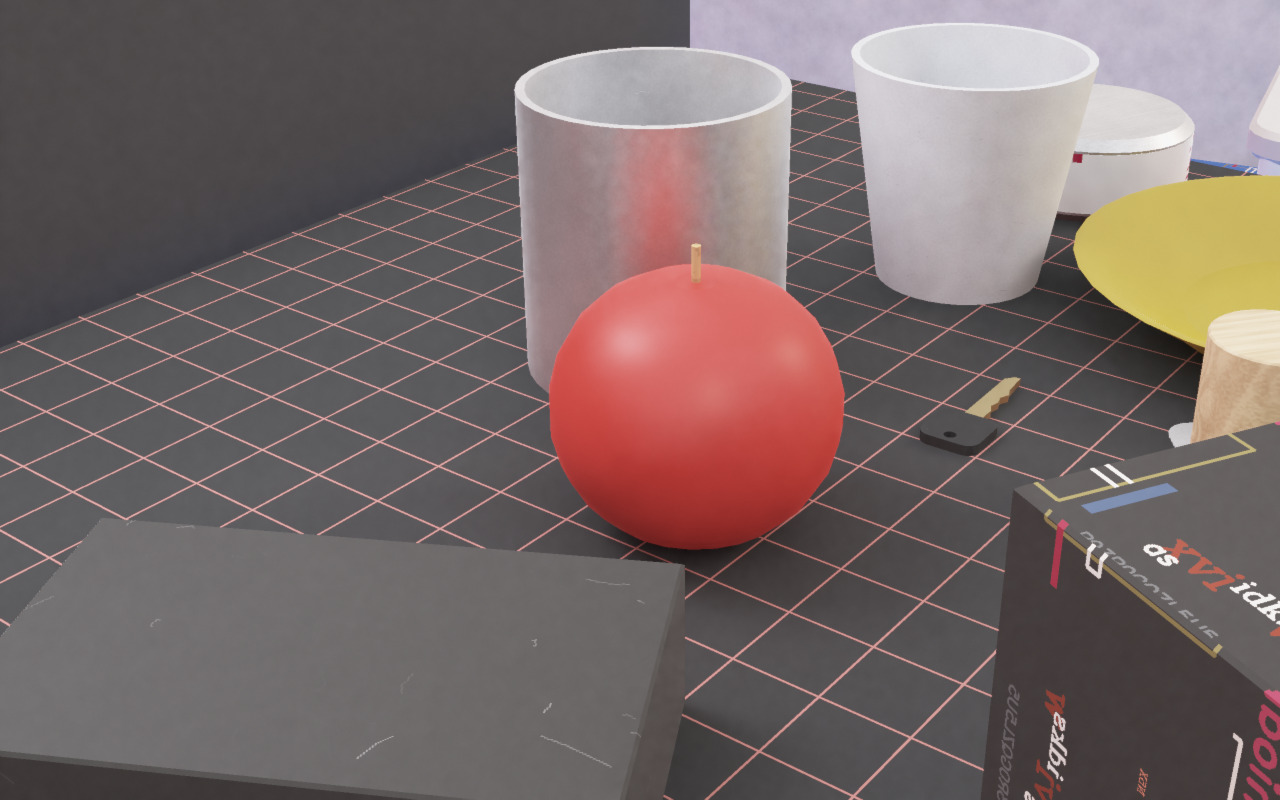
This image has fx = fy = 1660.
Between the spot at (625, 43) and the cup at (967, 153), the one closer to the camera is the cup at (967, 153).
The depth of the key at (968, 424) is 51.9 centimetres.
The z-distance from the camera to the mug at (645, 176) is 49.5 centimetres.
